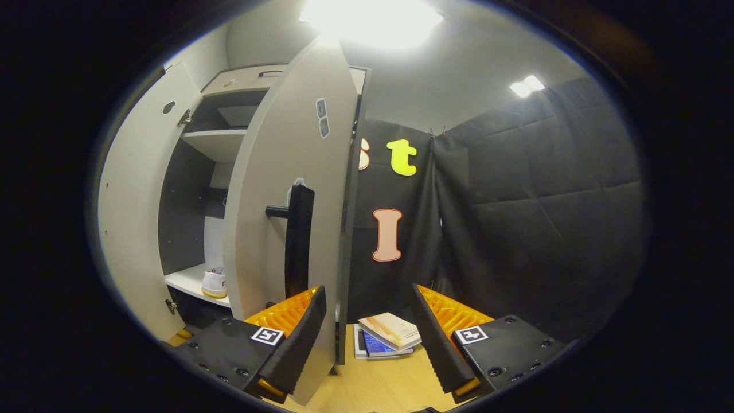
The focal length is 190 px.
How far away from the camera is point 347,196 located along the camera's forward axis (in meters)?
0.358

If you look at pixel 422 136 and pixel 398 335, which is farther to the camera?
pixel 422 136

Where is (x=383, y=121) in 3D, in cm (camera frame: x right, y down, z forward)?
(9.6, -65.0, 104.0)

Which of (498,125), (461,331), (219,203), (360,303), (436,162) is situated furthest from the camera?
(436,162)

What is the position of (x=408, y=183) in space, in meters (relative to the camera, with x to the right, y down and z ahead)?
(0.232, -0.180, 1.045)

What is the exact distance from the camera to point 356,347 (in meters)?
0.544

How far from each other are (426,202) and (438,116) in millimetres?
739

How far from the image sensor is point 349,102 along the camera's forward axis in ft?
1.057

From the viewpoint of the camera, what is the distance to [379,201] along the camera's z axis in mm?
978

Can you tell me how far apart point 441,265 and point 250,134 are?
3.566 ft

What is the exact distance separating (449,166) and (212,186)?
113.2 cm

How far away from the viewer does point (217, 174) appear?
49.1cm

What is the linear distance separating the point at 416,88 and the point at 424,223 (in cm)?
110.3

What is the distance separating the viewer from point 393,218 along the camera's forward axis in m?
0.996

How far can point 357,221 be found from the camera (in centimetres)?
92.6

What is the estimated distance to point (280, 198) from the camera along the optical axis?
147 millimetres

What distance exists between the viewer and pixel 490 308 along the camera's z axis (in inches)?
22.21

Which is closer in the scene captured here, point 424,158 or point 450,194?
point 450,194

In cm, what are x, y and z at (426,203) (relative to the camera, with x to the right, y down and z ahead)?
(34.2, -4.7, 104.3)

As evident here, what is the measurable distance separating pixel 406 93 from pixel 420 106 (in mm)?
153

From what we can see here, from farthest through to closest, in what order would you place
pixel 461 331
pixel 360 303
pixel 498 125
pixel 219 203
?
pixel 360 303 → pixel 498 125 → pixel 219 203 → pixel 461 331

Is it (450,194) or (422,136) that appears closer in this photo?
(450,194)

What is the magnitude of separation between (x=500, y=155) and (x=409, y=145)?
0.602 metres
